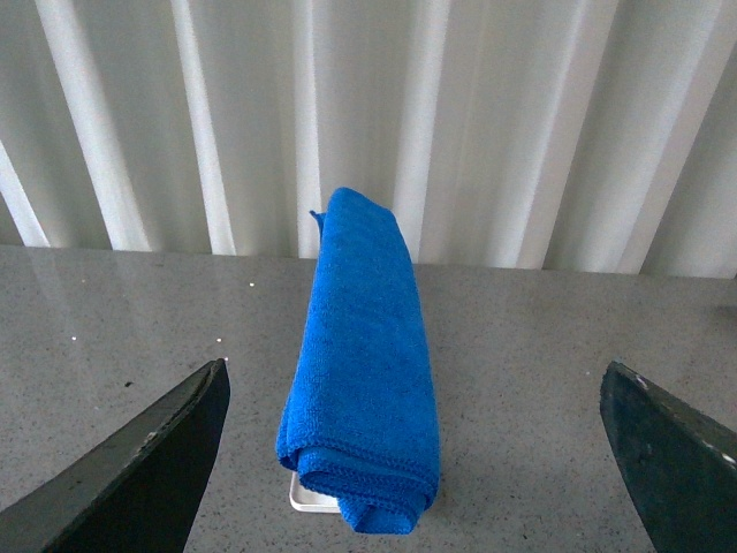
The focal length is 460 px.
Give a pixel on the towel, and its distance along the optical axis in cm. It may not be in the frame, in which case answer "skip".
(363,358), 31.4 cm
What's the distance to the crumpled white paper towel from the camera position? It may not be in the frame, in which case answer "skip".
skip
